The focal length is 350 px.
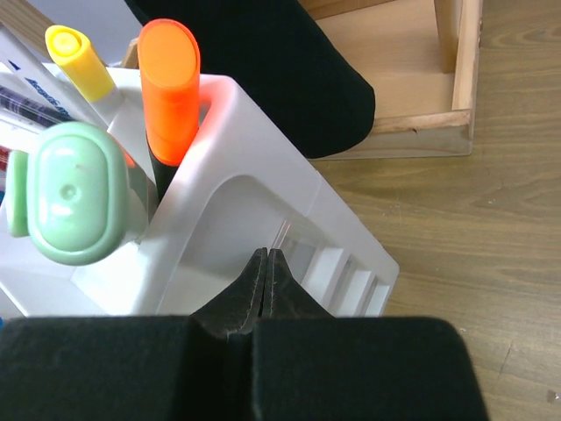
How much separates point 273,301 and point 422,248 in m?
0.263

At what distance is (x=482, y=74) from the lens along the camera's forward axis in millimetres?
350

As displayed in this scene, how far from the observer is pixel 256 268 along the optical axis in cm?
11.9

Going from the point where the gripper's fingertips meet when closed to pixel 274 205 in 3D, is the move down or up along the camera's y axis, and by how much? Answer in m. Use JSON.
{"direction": "up", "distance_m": 0.022}

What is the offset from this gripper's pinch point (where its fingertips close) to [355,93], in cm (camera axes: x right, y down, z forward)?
(6.1, -11.0, 11.3)

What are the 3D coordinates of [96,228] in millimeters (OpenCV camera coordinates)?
(-45, 4, 82)

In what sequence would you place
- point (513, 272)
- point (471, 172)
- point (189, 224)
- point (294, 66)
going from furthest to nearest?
point (471, 172) → point (513, 272) → point (294, 66) → point (189, 224)

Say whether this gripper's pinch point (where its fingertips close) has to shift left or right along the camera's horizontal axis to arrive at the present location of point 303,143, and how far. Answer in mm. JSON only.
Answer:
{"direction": "right", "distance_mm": 23}

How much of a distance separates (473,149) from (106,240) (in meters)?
0.339

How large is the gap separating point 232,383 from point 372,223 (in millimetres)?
312

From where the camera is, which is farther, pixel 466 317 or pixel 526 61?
pixel 526 61

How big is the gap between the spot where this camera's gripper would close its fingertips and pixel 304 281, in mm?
46

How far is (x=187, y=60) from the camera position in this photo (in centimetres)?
8.8

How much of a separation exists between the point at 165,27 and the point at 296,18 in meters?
0.143

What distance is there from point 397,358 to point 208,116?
0.098 metres

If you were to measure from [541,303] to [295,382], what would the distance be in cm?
31.1

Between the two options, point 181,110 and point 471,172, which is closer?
point 181,110

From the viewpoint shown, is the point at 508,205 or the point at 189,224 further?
the point at 508,205

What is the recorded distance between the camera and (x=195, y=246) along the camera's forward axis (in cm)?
12.1

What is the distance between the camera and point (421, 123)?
0.993 ft

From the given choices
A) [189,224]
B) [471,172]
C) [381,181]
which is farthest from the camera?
[381,181]

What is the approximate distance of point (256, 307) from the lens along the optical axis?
0.285ft

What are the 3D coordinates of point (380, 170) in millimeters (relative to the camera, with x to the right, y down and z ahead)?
(104, -44, 365)

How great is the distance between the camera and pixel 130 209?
90 mm

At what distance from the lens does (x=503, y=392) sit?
25.5 cm

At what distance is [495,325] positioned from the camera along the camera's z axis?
10.68 inches

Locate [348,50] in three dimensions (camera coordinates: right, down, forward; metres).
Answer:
(0.084, -0.207, 0.437)
